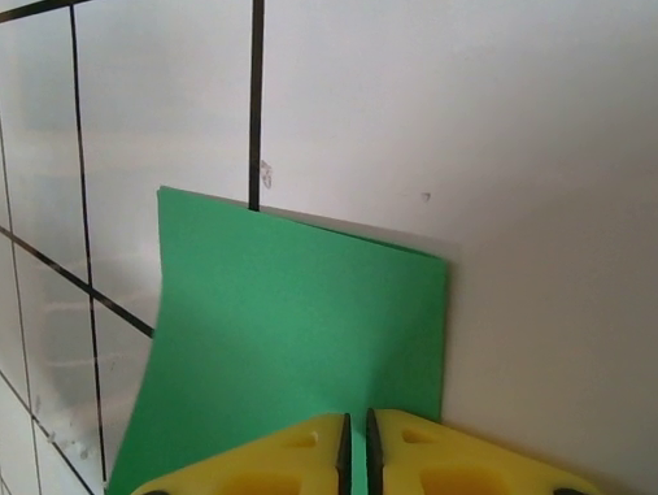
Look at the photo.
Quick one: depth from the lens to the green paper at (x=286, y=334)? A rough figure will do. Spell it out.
eleven centimetres
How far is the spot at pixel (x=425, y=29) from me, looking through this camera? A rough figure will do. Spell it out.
eight centimetres
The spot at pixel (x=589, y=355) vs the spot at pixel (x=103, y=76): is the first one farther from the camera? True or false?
false
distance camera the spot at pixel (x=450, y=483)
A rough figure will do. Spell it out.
seven centimetres
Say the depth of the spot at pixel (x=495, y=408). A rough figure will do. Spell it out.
eight centimetres
